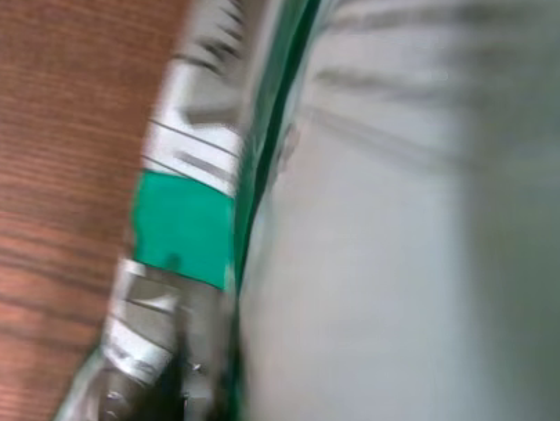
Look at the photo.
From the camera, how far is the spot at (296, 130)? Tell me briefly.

Depth: 0.139 meters.

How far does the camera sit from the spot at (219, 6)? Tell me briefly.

0.125 meters from the camera.

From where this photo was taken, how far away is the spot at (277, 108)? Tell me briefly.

0.134 meters, roughly.

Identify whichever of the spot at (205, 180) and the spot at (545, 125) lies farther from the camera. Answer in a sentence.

I think the spot at (545, 125).

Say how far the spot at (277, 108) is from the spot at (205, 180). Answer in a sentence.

I'd say 0.031 meters.

